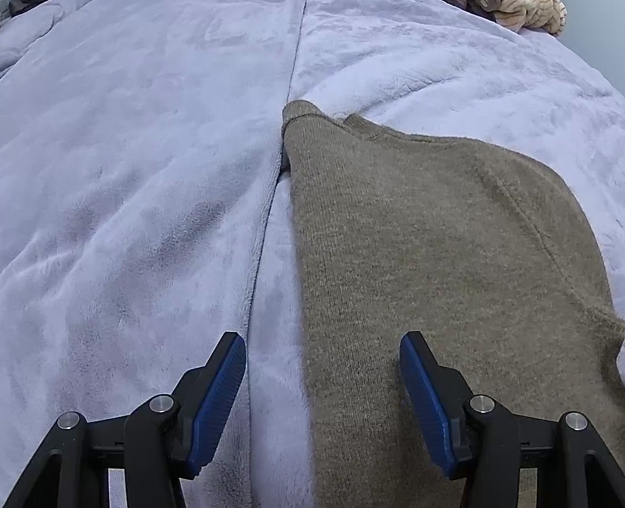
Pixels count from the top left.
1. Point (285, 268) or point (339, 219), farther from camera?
point (285, 268)
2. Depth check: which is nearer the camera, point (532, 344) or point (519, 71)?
point (532, 344)
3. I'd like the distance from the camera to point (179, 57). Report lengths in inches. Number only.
13.3
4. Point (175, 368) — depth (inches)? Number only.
6.6
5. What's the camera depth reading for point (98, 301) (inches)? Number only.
6.8
